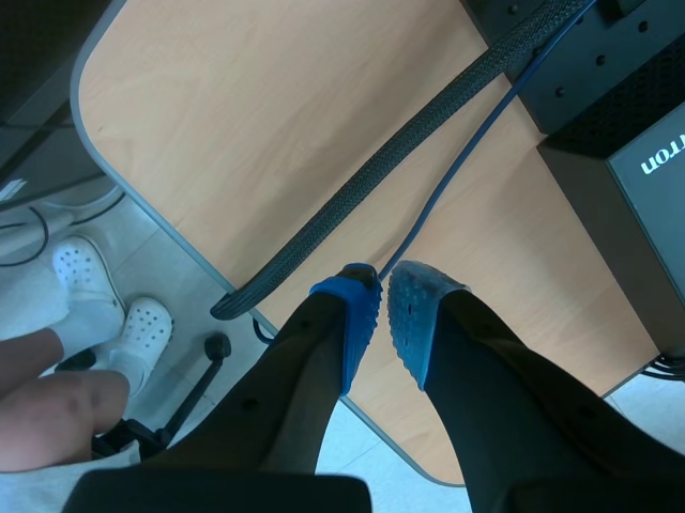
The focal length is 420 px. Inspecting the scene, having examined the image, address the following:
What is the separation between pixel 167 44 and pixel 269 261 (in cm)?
15.4

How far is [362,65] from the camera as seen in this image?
0.885 feet

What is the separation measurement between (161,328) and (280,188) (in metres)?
0.955

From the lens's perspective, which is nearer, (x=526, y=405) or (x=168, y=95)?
(x=526, y=405)

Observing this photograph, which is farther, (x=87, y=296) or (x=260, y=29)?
(x=87, y=296)

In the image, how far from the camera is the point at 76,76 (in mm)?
262

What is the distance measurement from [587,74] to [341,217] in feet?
0.608

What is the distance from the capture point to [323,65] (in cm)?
26.8

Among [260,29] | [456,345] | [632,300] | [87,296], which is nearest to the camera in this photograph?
[456,345]

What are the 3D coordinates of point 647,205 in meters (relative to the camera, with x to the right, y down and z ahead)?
(0.166, -0.033, 0.229)

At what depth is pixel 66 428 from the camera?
0.619 m

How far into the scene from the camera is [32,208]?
0.960 meters

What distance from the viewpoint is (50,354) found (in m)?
0.913

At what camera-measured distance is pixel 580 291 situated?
335mm

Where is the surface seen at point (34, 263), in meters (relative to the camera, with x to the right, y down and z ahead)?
(-0.806, -0.003, 1.079)

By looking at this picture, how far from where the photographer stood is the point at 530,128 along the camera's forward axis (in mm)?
289

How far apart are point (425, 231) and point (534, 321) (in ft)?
0.404

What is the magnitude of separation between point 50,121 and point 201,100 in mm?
366

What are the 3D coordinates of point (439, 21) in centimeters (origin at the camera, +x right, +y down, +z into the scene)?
(5.9, -15.4, 26.3)

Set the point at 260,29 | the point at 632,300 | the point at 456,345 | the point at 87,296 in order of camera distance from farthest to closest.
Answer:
the point at 87,296
the point at 632,300
the point at 260,29
the point at 456,345

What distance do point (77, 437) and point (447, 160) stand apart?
0.680 meters

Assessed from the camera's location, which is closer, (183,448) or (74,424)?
(183,448)

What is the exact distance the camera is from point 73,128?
578 millimetres
